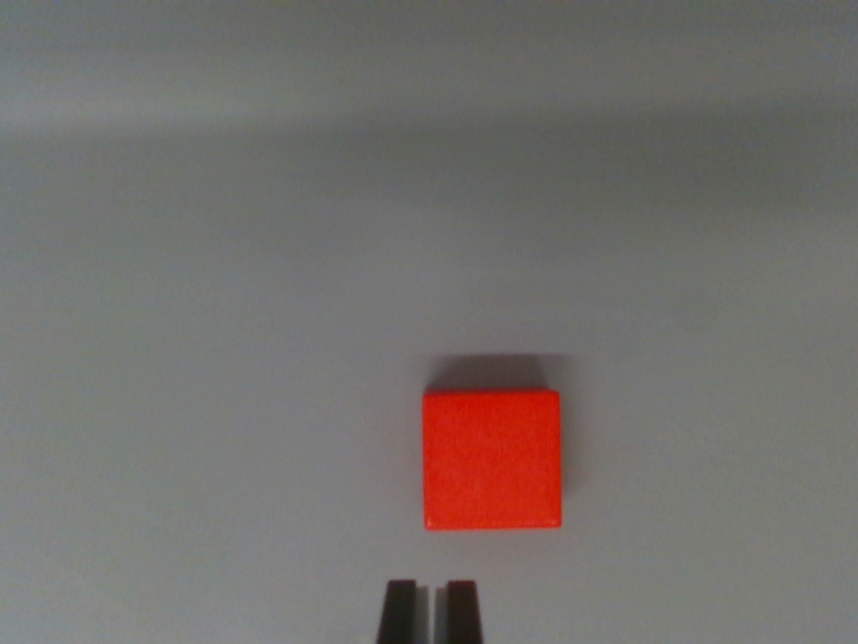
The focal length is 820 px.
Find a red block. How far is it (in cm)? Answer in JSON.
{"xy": [492, 475], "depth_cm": 26.3}
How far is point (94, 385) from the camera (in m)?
0.28
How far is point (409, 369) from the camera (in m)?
0.28
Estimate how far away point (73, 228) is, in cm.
28.0
